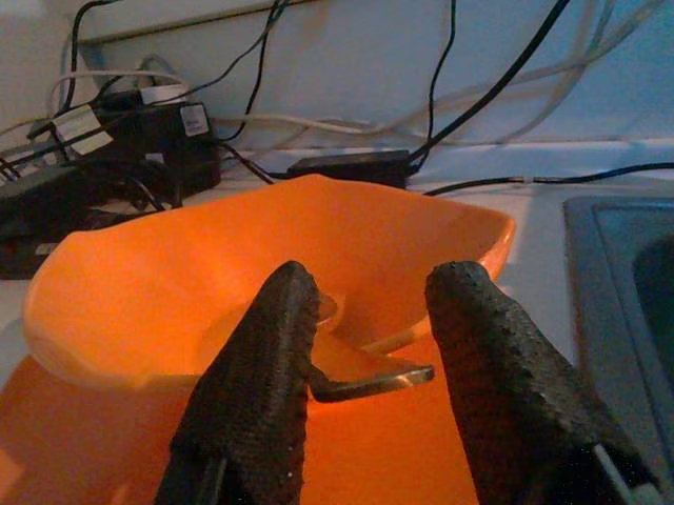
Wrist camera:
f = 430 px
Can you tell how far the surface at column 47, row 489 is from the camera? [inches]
6.0

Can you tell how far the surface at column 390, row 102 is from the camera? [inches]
17.7

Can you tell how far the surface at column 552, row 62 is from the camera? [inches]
14.7

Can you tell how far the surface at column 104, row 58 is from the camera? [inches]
24.2

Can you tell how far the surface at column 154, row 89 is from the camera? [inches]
19.5

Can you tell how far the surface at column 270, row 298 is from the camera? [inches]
3.3

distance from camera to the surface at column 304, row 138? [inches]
20.2

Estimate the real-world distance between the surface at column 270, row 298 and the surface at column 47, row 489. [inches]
5.4

